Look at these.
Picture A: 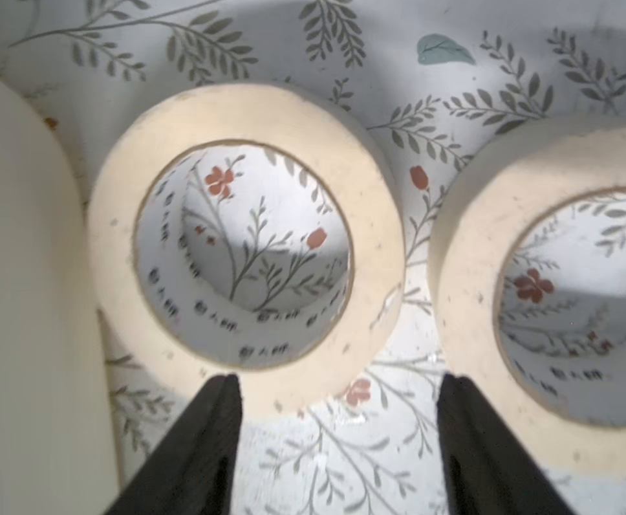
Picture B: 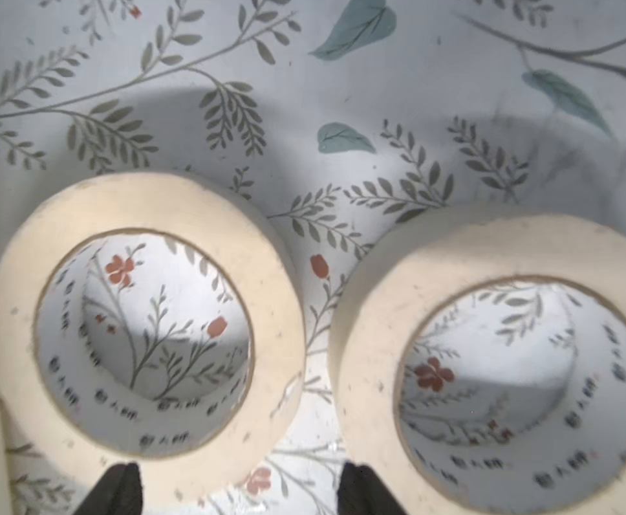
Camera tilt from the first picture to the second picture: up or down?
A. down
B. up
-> B.
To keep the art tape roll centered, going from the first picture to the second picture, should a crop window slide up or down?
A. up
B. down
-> B.
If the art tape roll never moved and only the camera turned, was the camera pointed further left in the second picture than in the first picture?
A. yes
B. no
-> B.
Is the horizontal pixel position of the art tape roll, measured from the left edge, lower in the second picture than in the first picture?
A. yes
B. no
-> A.
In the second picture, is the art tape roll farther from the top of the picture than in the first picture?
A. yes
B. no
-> A.
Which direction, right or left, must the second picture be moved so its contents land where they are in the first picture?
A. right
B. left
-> A.
